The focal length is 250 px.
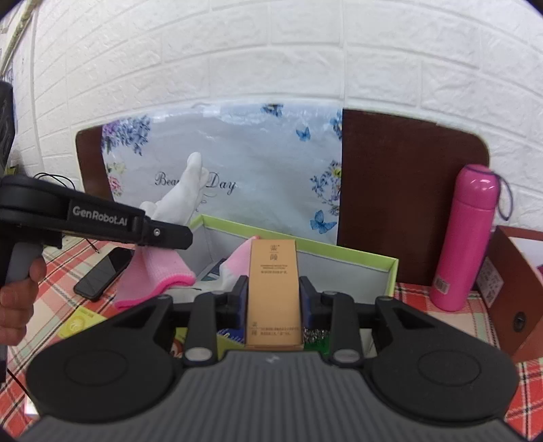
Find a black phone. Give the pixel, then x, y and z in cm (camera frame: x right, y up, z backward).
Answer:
[104, 273], at (-30.1, -9.6, -37.4)

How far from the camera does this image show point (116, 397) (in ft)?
0.116

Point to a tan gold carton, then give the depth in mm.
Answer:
[274,288], 129 mm

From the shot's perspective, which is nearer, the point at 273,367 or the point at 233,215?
the point at 273,367

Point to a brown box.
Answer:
(518, 282)

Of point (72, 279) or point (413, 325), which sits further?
point (72, 279)

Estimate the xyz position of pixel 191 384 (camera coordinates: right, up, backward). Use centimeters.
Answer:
(-1.7, -3.6, -4.5)

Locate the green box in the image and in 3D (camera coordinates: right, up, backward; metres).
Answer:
(339,250), at (0.078, -0.035, -0.286)

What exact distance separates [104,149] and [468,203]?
2.115ft

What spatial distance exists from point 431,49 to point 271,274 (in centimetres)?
33.5

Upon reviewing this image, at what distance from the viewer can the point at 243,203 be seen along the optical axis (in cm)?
38.8

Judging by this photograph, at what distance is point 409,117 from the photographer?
0.262 metres

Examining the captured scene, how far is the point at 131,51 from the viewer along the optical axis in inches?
13.79

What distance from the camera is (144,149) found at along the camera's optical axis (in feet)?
1.342

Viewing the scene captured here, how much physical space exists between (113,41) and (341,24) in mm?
453

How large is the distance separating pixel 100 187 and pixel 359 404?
0.655 metres

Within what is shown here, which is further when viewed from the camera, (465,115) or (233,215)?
(233,215)

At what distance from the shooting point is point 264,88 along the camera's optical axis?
1.061 feet

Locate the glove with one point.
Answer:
(180, 200)

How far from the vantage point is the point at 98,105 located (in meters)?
0.433

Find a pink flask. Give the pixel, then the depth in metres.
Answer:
[470, 235], 0.236 metres

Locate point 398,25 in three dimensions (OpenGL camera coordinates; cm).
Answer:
(16.3, 25.1, -22.1)

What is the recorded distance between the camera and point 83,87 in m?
0.424
